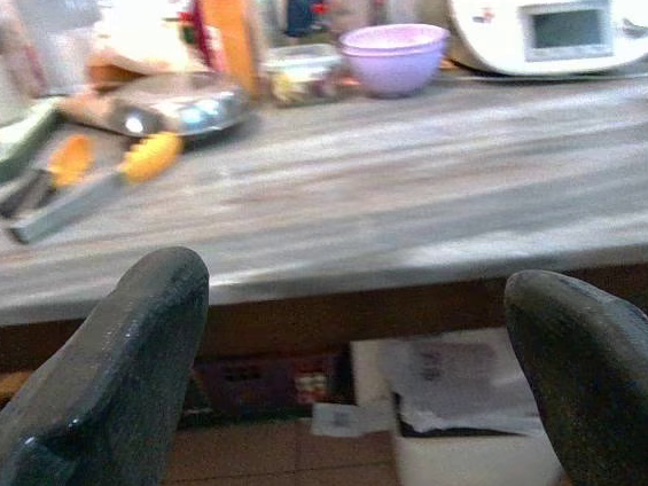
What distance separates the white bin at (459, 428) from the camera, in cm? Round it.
72 cm

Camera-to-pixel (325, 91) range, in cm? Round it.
64 cm

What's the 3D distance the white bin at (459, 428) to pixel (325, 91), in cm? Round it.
55 cm

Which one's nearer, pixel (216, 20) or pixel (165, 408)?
pixel (165, 408)

